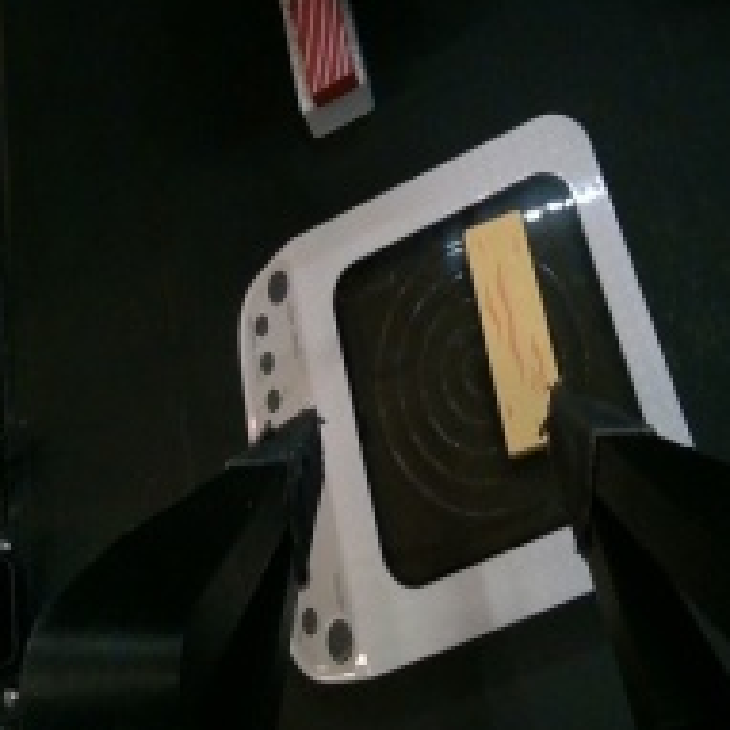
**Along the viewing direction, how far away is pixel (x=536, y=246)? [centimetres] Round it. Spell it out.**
twenty-five centimetres

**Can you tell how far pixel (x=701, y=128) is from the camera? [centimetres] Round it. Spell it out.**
twenty-seven centimetres

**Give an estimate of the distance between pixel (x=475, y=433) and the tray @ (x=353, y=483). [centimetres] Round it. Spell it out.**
five centimetres

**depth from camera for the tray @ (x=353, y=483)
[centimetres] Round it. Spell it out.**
twenty-five centimetres

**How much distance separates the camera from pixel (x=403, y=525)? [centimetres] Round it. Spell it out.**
twenty-four centimetres

